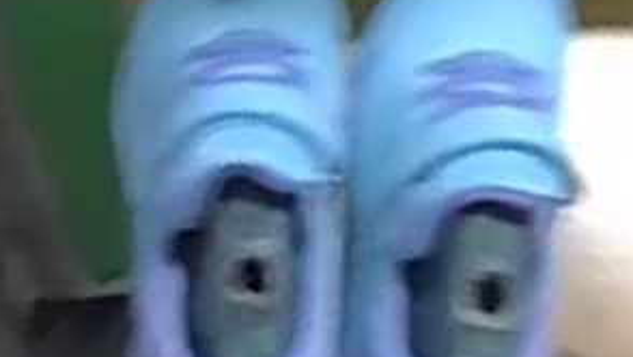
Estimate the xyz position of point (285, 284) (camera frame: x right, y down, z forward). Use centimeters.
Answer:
(-1.0, 3.3, 46.1)

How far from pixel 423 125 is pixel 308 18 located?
6.5 cm

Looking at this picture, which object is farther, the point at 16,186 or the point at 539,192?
the point at 16,186

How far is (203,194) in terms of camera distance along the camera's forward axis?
453 mm

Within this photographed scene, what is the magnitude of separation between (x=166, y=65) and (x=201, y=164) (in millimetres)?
72

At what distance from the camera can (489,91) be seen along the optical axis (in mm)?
514

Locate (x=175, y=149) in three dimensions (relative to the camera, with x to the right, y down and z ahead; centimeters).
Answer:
(-4.4, -0.9, 47.1)

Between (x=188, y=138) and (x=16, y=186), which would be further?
(x=16, y=186)

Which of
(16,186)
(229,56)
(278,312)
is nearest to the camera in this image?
(278,312)

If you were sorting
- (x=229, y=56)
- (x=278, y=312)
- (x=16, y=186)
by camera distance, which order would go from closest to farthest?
1. (x=278, y=312)
2. (x=229, y=56)
3. (x=16, y=186)

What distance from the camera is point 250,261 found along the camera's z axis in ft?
1.516

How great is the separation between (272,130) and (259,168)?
0.017m

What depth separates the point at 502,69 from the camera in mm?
519

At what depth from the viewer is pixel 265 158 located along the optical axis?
0.455 m

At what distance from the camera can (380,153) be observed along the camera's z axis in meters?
0.509

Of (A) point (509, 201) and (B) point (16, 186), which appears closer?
(A) point (509, 201)

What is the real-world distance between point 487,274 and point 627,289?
4.11 inches

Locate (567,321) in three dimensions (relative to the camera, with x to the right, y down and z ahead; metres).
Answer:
(0.091, 0.052, 0.550)

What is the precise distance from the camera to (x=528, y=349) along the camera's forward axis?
48.4cm

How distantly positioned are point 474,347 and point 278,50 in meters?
0.128

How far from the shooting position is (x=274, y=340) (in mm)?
451

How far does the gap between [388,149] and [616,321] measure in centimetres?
11.3

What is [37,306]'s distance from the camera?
4.032 ft
